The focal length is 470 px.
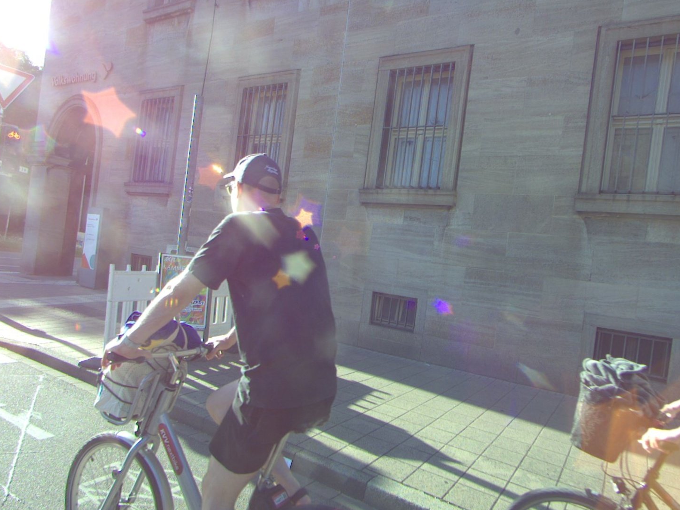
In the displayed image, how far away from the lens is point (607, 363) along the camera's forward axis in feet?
19.5

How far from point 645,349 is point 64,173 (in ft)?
50.0

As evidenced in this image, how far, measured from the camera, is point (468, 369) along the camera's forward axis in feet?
22.1

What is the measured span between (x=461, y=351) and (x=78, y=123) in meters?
13.0

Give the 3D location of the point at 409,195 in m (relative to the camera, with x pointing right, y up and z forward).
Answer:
(1.11, 0.91, 7.39)

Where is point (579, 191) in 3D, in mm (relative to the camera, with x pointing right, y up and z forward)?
(3225, 823, 6203)

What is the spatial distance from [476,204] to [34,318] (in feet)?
24.6

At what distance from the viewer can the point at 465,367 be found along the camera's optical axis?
6779 mm

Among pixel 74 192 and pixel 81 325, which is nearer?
pixel 81 325

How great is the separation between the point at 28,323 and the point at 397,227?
6.09 m

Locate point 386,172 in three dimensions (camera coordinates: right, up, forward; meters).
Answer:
(0.80, 1.33, 7.85)

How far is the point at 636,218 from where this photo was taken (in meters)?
5.73

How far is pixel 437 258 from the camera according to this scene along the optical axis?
717cm

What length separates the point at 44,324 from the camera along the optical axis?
24.9 ft

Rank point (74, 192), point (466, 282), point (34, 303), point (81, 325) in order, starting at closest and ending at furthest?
1. point (466, 282)
2. point (81, 325)
3. point (34, 303)
4. point (74, 192)

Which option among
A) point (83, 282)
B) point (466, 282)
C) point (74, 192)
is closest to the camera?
point (466, 282)

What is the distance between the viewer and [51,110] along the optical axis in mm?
14005

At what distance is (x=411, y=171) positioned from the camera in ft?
26.0

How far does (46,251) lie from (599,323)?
574 inches

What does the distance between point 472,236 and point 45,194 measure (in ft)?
41.9

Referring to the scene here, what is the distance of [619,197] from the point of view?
582 centimetres
